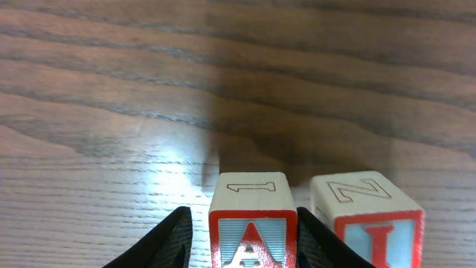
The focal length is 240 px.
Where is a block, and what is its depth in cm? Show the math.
Pixel: (253, 213)
Edge pixels: (209, 220), (297, 220)
Size in the image = 297 − 209 = 88 px
True size ≈ 2.9 cm
Depth = focal length × true size / size in the image = 240 × 2.9 / 88 = 7.9 cm
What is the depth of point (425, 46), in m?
0.091
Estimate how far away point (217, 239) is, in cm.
8.2
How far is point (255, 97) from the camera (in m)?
0.099
